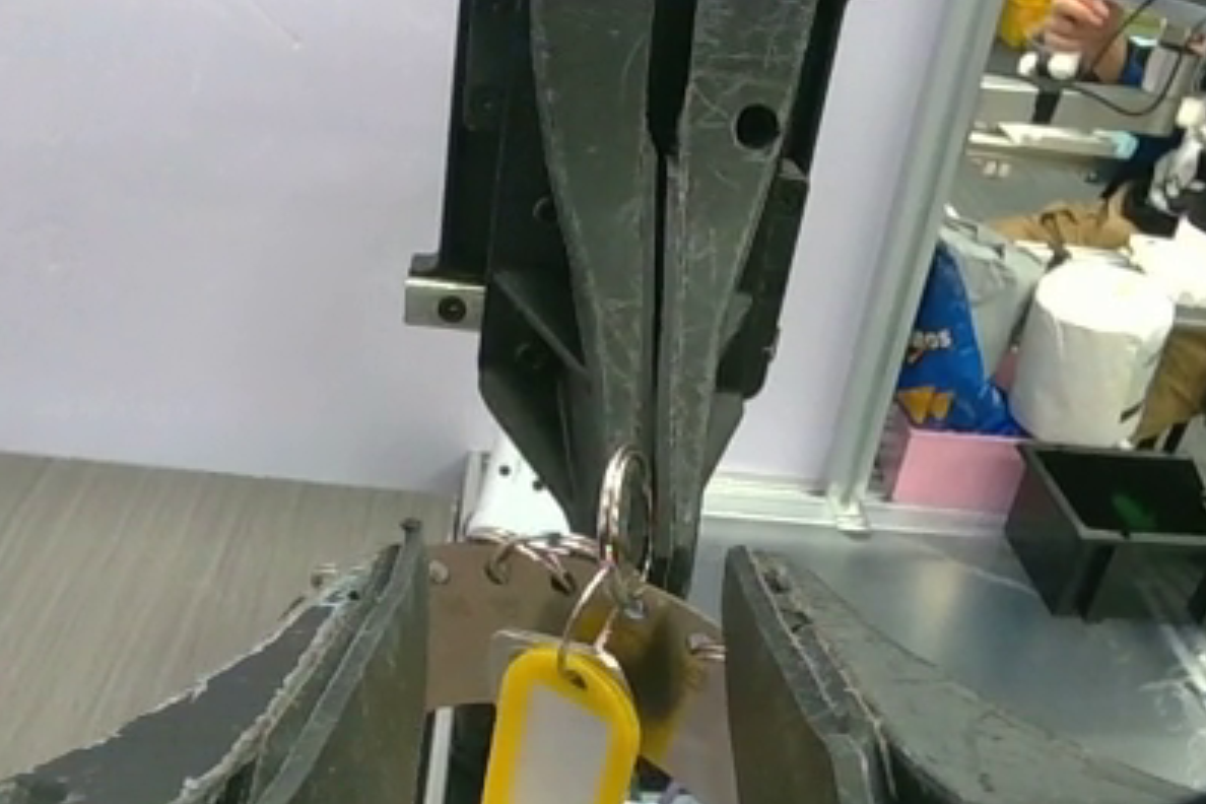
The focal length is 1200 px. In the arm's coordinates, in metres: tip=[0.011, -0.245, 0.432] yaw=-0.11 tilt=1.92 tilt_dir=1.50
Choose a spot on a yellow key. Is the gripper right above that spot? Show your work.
Yellow key: pixel (567, 726)
Spot straight below the gripper: (561, 724)
Gap right in the image ≈ 0.001 m
Gap up in the image ≈ 0.001 m
Image right, in the arm's axes = (cos(yaw), sin(yaw)) = (cos(-0.11), sin(-0.11)) = (0.994, -0.110)
Image up, in the arm's axes = (-sin(yaw), cos(yaw)) = (0.110, 0.994)
Move = gap right · image right + gap up · image up = 0.001 · (0.994, -0.110) + 0.001 · (0.110, 0.994) = (0.001, 0.001) m
New position = tip + move = (0.011, -0.245) + (0.001, 0.001) = (0.012, -0.244) m
Length of the move = √(0.001² + 0.001²) = 0.001 m
Lined up (within 0.02 m)? 0.001 < 0.02, so yes
